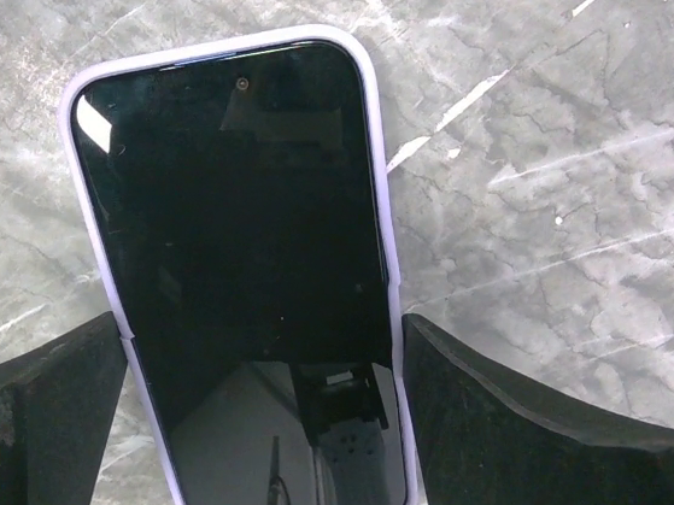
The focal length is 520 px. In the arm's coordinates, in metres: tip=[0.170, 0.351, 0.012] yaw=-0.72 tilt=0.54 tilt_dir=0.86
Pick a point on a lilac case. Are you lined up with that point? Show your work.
Lilac case: at (304, 33)
Going straight down, the gripper lands at: (260, 325)
Gap right in the image ≈ 0.012 m
Gap up in the image ≈ 0.077 m
Image right, in the arm's axes = (cos(yaw), sin(yaw)) = (cos(-0.72), sin(-0.72)) = (0.752, -0.659)
Image up, in the arm's axes = (-sin(yaw), cos(yaw)) = (0.659, 0.752)
Move = gap right × image right + gap up × image up = 0.012 × (0.752, -0.659) + 0.077 × (0.659, 0.752) = (0.060, 0.050) m
Goal = tip + move = (0.170, 0.351) + (0.060, 0.050) = (0.230, 0.401) m
Distance to move = √(0.060² + 0.050²) = 0.078 m
Lined up (within 0.02 m)? 0.078 ≥ 0.02, so no
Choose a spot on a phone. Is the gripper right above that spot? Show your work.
Phone: at (223, 130)
Going straight down, the gripper lands at: (260, 325)
Gap right in the image ≈ -0.007 m
Gap up in the image ≈ 0.055 m
Image right, in the arm's axes = (cos(yaw), sin(yaw)) = (cos(-0.72), sin(-0.72)) = (0.752, -0.659)
Image up, in the arm's axes = (-sin(yaw), cos(yaw)) = (0.659, 0.752)
Move = gap right × image right + gap up × image up = -0.007 × (0.752, -0.659) + 0.055 × (0.659, 0.752) = (0.031, 0.046) m
Goal = tip + move = (0.170, 0.351) + (0.031, 0.046) = (0.201, 0.397) m
Distance to move = √(0.031² + 0.046²) = 0.055 m
Lined up (within 0.02 m)? 0.055 ≥ 0.02, so no
